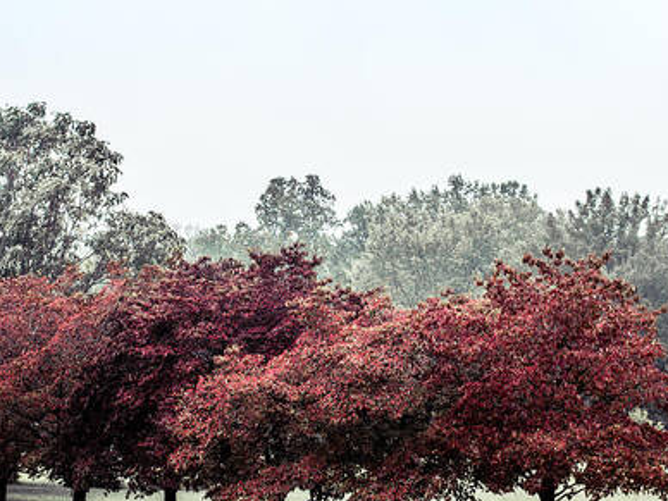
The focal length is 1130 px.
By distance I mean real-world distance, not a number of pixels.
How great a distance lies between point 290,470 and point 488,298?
526 cm

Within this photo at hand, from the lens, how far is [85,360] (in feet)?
91.4

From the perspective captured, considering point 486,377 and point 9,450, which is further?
point 9,450

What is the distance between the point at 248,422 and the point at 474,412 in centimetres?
464

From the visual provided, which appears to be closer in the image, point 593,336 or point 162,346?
point 593,336

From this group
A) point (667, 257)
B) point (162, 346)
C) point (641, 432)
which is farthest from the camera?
point (667, 257)

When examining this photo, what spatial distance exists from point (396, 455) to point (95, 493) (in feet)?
72.5

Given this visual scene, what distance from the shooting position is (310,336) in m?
23.9

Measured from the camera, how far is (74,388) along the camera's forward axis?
27.9 meters

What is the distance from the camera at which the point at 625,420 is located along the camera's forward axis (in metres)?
20.7

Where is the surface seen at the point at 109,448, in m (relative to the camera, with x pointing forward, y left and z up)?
(28.01, 5.59, -4.93)

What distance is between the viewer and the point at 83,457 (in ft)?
90.8

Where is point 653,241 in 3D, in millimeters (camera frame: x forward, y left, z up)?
(71002, -20169, 542)

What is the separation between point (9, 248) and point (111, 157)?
6.40 meters

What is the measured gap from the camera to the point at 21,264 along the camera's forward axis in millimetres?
49281

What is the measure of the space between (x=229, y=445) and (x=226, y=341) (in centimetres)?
278

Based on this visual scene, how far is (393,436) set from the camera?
72.9 ft

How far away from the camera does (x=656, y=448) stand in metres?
20.5

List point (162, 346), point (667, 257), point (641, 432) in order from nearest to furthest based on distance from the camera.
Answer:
point (641, 432) → point (162, 346) → point (667, 257)

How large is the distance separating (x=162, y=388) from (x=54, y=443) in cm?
472

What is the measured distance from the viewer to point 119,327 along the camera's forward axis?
1079 inches

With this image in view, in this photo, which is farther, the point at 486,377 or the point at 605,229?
the point at 605,229

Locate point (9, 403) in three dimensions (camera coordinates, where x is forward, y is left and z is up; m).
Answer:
(28.33, 8.14, -3.85)
